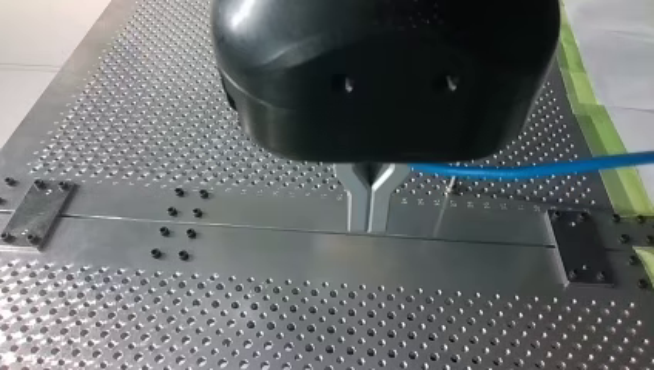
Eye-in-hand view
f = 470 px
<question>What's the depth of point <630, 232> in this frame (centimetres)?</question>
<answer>55.0cm.</answer>
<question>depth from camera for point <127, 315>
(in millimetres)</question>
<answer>473mm.</answer>
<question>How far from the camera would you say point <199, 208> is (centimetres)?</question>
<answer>56.3cm.</answer>
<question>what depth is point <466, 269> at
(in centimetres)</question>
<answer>51.5cm.</answer>
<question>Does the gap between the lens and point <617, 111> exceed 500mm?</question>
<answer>Yes.</answer>
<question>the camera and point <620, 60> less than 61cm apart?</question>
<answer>No.</answer>
